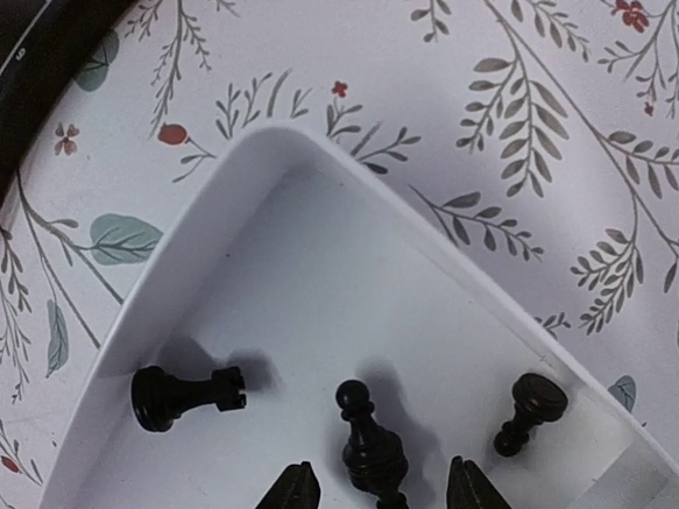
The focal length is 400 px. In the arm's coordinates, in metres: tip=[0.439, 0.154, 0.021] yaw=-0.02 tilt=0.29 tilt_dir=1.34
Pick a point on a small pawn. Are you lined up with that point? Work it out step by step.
Small pawn: pixel (374, 457)
Where the gripper would land: (379, 479)
Offset right in the image ≈ -0.001 m
Offset up in the image ≈ 0.007 m
Image right, in the arm's axes = (cos(yaw), sin(yaw)) = (cos(-0.02), sin(-0.02)) = (1.000, -0.020)
Image up, in the arm's axes = (-sin(yaw), cos(yaw)) = (0.020, 1.000)
Move = offset right × image right + offset up × image up = -0.001 × (1.000, -0.020) + 0.007 × (0.020, 1.000) = (-0.001, 0.007) m
Goal = tip + move = (0.439, 0.154) + (-0.001, 0.007) = (0.438, 0.161) m
Distance to move = √((-0.001)² + 0.007²) = 0.007 m
Lined up (within 0.02 m)? 0.007 < 0.02, so yes
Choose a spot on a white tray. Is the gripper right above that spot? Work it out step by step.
White tray: pixel (298, 276)
Where the gripper would land: (379, 479)
Offset right in the image ≈ -0.018 m
Offset up in the image ≈ 0.052 m
Image right, in the arm's axes = (cos(yaw), sin(yaw)) = (cos(-0.02), sin(-0.02)) = (1.000, -0.020)
Image up, in the arm's axes = (-sin(yaw), cos(yaw)) = (0.020, 1.000)
Move = offset right × image right + offset up × image up = -0.018 × (1.000, -0.020) + 0.052 × (0.020, 1.000) = (-0.017, 0.052) m
Goal = tip + move = (0.439, 0.154) + (-0.017, 0.052) = (0.422, 0.206) m
Distance to move = √((-0.017)² + 0.052²) = 0.055 m
Lined up (within 0.02 m)? 0.055 ≥ 0.02, so no
